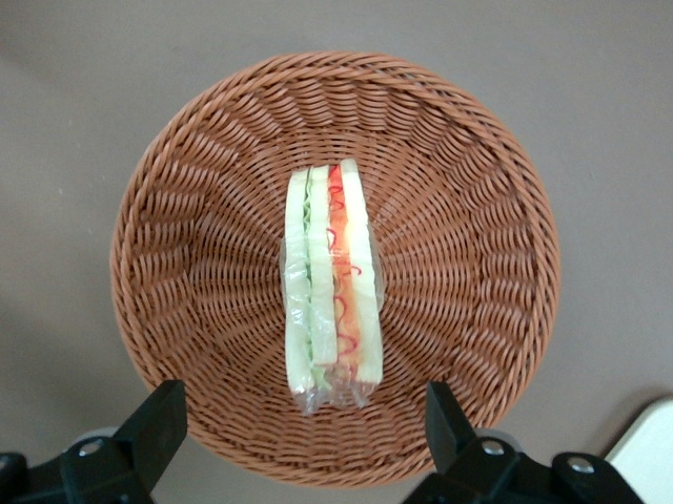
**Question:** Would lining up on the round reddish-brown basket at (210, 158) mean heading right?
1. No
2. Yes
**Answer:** 1

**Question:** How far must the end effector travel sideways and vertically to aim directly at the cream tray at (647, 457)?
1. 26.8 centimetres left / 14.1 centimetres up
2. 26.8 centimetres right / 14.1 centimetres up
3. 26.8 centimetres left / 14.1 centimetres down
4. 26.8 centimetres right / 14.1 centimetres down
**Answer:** 4

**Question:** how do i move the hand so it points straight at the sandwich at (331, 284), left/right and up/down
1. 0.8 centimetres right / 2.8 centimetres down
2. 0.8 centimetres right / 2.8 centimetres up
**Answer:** 2

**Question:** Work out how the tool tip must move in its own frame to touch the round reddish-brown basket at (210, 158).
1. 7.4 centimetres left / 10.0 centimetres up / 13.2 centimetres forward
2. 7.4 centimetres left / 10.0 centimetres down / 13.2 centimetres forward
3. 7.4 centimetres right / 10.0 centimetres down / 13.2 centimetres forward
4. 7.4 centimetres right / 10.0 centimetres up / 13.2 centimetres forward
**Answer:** 1

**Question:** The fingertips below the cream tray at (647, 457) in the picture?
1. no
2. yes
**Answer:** 1

